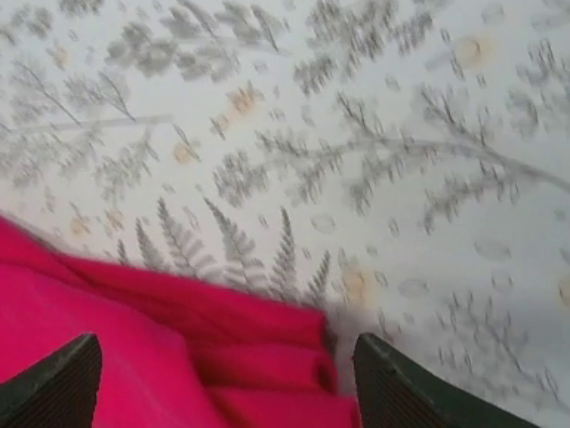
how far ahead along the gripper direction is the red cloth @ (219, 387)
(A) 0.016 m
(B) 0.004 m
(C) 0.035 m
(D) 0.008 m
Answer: C
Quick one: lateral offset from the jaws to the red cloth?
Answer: left 0.004 m
